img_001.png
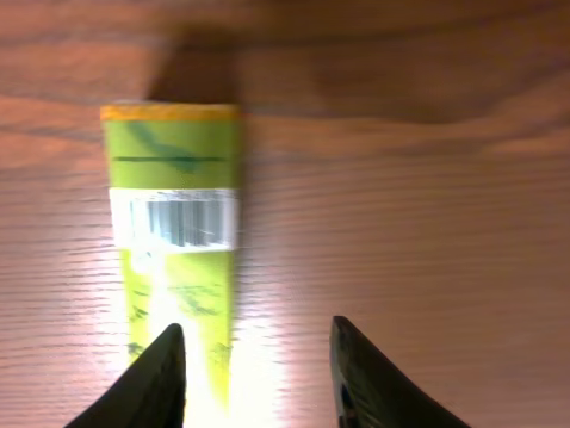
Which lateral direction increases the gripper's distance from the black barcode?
right
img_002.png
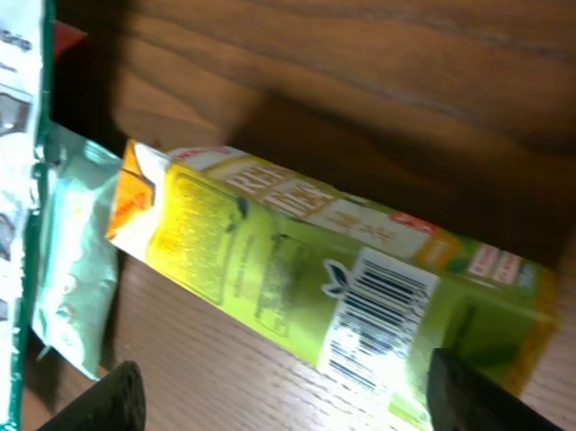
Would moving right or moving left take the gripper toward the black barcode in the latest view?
right
